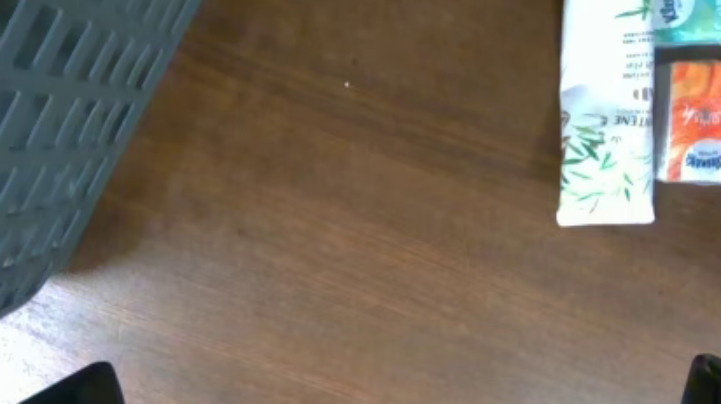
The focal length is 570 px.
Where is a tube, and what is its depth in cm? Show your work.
Pixel: (606, 28)
Edge pixels: (562, 49), (653, 49)
Span in the image = 653 - 562 = 91 px
Physical span ≈ 5.2 cm
Distance from the camera = focal length × physical span / span in the image = 570 × 5.2 / 91 = 32.6 cm
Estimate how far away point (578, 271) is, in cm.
38.1
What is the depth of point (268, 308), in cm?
38.3
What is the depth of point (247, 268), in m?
0.382
